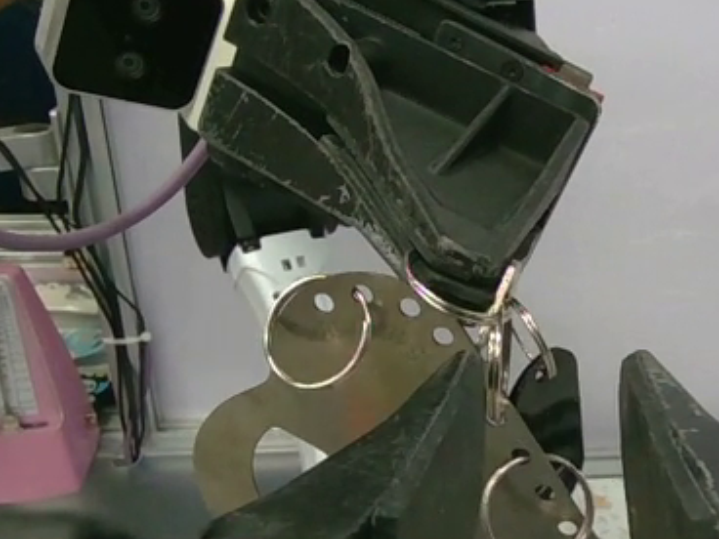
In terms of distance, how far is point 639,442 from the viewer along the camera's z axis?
10.2cm

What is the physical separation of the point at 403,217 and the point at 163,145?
63.6 centimetres

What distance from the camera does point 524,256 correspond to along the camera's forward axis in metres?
0.182

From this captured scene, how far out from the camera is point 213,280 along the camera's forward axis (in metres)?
0.838

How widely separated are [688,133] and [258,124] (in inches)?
23.79

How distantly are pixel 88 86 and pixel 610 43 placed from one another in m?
0.552

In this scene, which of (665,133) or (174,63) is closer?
(174,63)

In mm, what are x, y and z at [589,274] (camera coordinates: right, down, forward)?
(224, 5, 808)

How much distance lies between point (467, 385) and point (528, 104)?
11.4cm

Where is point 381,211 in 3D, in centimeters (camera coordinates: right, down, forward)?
(0.6, -1.3, 19.2)

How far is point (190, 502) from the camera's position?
80.3cm

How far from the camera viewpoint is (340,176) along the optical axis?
0.696ft

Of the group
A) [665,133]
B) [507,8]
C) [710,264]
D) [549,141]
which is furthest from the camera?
[710,264]

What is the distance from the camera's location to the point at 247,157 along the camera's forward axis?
0.243 meters

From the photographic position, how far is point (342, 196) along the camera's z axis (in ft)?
0.694

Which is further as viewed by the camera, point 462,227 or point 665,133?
point 665,133

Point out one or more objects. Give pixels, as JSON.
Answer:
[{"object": "keys", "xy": [549, 397]}]

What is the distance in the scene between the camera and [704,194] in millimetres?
761
